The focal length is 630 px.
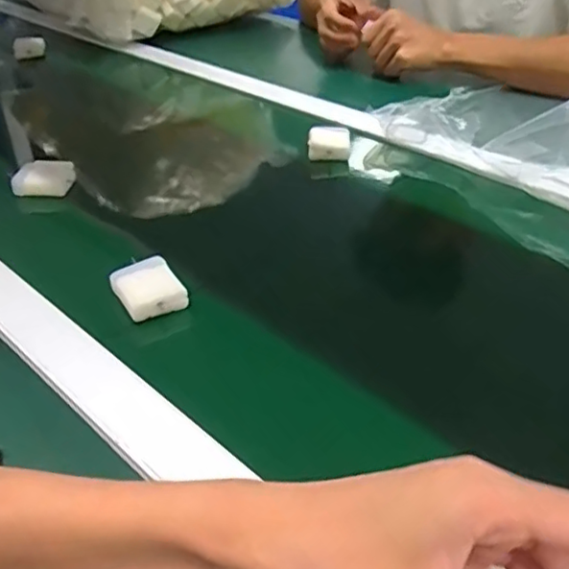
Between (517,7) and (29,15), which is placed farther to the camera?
(29,15)

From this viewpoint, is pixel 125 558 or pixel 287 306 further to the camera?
pixel 287 306

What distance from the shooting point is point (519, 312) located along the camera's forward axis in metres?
1.074

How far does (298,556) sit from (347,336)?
0.930 metres

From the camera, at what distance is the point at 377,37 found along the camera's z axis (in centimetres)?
83.6

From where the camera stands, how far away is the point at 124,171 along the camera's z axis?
1.108 meters

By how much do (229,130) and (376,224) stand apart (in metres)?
0.323

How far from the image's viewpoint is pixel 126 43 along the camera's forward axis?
38.69 inches

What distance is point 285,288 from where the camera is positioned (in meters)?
1.138

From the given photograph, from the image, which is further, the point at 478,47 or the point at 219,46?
the point at 219,46

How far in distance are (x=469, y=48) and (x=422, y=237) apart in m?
0.332

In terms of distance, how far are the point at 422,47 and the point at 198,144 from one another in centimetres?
46.5

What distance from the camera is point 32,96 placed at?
1333 mm

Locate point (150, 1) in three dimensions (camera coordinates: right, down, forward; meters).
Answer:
(-0.204, -0.431, 0.963)

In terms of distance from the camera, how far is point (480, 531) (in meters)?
0.209

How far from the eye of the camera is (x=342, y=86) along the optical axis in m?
0.900

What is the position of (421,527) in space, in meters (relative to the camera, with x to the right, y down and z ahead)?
(0.046, 0.081, 0.212)

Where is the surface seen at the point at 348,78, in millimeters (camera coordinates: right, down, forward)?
(90, -290, 893)

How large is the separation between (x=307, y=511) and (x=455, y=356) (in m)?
0.929

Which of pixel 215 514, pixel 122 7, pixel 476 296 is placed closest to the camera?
pixel 215 514

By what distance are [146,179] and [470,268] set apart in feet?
1.912

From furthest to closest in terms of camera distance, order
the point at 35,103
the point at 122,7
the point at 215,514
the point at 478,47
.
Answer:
1. the point at 35,103
2. the point at 122,7
3. the point at 478,47
4. the point at 215,514

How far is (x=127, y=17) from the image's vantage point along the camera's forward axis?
96.5 cm
